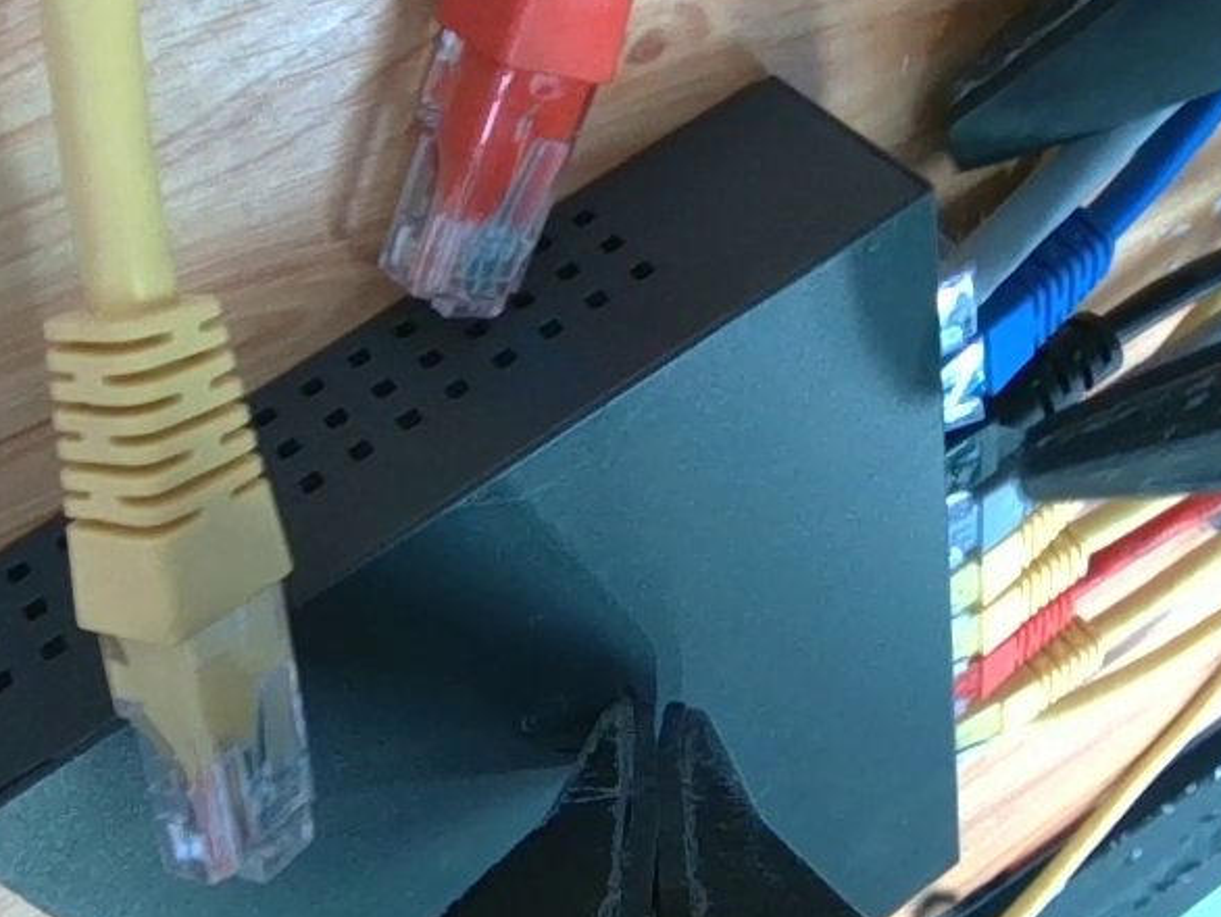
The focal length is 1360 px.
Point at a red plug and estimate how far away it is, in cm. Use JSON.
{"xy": [536, 5], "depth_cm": 10.4}
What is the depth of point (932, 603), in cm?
16.9
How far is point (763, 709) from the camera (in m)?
0.17
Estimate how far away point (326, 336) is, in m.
0.12
